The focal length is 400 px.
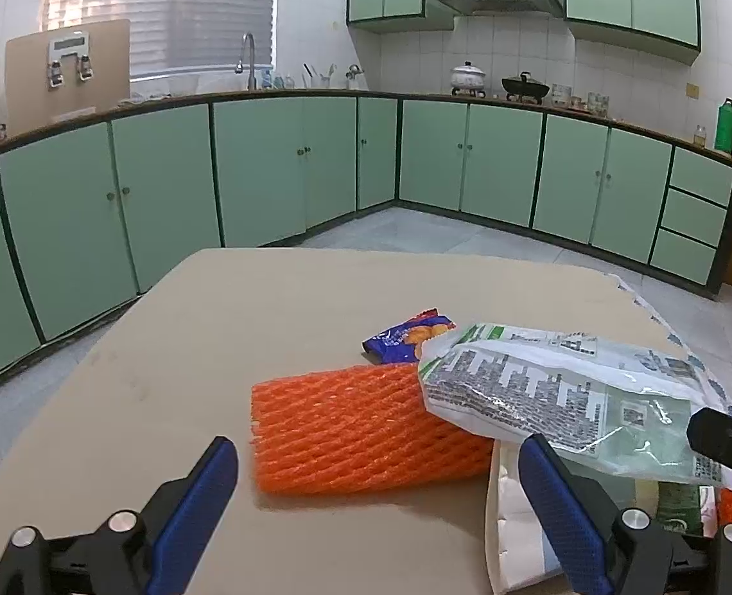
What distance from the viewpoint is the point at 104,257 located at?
45.47 inches

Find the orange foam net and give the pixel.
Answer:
[358, 426]

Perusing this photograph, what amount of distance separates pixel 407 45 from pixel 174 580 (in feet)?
10.183

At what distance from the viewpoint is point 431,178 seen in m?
2.294

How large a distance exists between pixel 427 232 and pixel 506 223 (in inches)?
18.84

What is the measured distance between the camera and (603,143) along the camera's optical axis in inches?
62.54

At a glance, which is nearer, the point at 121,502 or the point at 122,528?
the point at 122,528

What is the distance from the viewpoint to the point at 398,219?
7.433 ft

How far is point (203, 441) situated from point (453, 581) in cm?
15.6

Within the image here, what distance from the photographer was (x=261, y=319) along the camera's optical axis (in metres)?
0.327

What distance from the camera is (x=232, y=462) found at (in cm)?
10.2

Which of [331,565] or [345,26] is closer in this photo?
[331,565]

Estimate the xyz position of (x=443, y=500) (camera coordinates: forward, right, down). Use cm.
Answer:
(17.3, 3.8, 9.9)

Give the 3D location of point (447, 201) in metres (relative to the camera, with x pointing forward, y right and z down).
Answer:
(2.284, 0.482, -0.582)

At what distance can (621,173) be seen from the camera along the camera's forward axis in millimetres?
1586

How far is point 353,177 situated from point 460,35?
1349 mm

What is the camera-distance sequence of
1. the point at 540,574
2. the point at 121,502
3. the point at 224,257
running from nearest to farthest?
1. the point at 540,574
2. the point at 121,502
3. the point at 224,257

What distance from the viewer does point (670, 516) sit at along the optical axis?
13.2 cm
